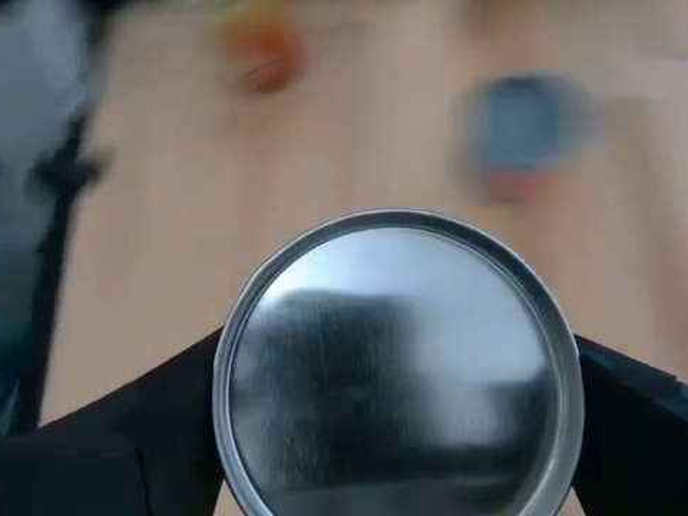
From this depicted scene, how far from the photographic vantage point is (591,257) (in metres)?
0.29

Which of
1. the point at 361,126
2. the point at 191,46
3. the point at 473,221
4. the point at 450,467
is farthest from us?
the point at 191,46

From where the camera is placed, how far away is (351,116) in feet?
1.12

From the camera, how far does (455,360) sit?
88 mm

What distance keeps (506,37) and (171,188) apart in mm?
273

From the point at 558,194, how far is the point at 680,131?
0.10 meters

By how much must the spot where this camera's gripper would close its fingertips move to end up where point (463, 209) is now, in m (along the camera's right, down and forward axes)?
(0.069, -0.052, 0.204)

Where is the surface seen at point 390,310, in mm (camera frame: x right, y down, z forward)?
(9, 10, 89)

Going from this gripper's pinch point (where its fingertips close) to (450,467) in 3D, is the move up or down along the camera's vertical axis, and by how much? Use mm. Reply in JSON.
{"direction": "down", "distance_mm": 18}

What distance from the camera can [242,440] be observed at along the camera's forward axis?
0.267 feet

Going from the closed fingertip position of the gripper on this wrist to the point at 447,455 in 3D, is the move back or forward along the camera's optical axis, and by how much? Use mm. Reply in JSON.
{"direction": "back", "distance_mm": 26}

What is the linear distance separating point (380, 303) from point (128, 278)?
0.28m

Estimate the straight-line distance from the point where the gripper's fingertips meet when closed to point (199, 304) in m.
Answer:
0.23

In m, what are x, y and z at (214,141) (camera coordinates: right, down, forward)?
(-0.097, -0.087, 0.350)

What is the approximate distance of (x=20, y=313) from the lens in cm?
32.7

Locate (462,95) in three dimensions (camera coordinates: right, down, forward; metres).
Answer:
(0.086, -0.118, 0.338)

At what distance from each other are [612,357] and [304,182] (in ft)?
0.88

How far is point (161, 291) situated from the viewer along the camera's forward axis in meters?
0.32

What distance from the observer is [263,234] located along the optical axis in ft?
1.06

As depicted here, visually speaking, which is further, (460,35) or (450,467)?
(460,35)

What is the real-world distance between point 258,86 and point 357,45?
8.3cm

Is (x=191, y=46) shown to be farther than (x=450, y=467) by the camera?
Yes

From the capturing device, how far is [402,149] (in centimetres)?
33.1

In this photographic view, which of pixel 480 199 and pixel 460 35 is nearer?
pixel 480 199

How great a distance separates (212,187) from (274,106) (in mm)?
77

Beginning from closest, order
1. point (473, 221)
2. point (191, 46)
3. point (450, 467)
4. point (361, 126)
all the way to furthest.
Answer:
point (450, 467) < point (473, 221) < point (361, 126) < point (191, 46)

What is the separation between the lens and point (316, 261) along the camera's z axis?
0.09 meters
